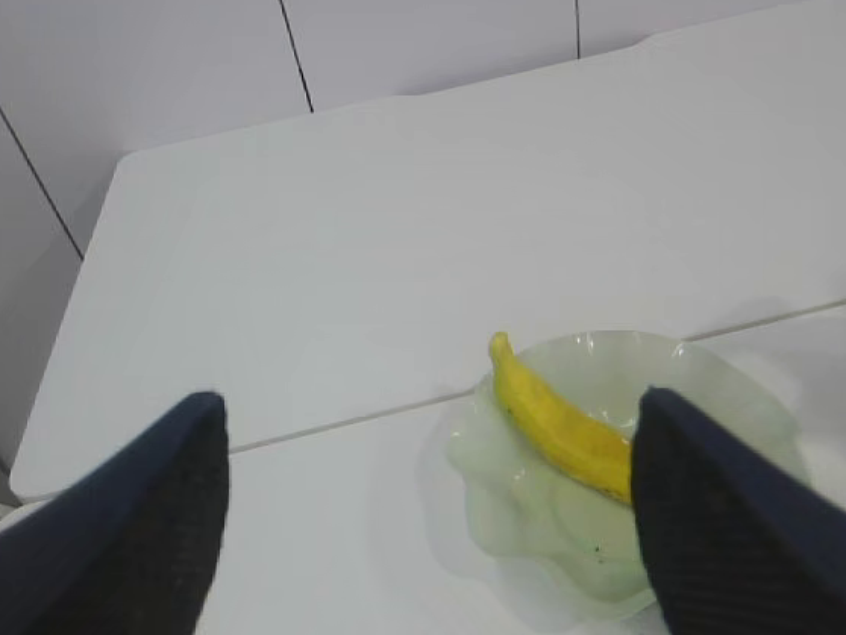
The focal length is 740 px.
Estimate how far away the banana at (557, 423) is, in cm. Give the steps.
Physical size ≈ 3.9 cm
Endpoints: (536, 448), (573, 406)
Size in pixels = √((573 − 536)² + (448 − 406)²) = 56 px
Depth = focal length × physical size / size in pixels = 740 × 3.9 / 56 = 51.5 cm
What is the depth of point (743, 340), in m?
0.604
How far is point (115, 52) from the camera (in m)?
1.007
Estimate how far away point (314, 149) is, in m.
1.006
